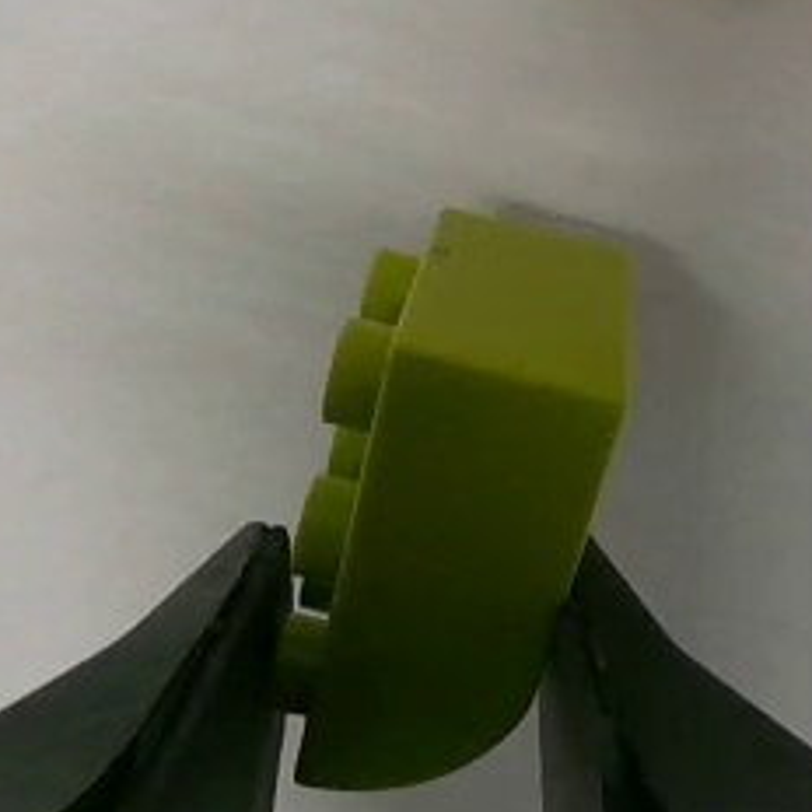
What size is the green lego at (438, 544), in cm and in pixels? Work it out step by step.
Real span ~ 5.8 cm
Edge pixels: (379, 784), (520, 220)
Span in the image = sqrt((520 - 379)**2 + (784 - 220)**2) = 581 px
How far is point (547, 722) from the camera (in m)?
0.091
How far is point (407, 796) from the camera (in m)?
0.181
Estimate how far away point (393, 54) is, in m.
0.145
